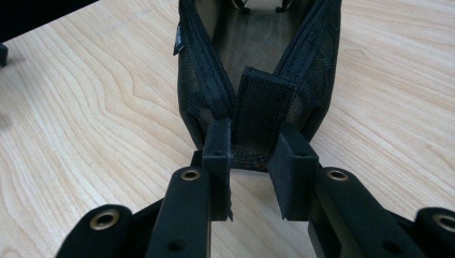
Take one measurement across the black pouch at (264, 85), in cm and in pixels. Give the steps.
Real size: about 6.3 cm
Edge pixels: (178, 85), (333, 85)
Apparent size = 333 - 178 = 155 px
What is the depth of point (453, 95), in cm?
16.9
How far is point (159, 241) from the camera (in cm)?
4.9
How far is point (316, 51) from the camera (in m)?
0.09
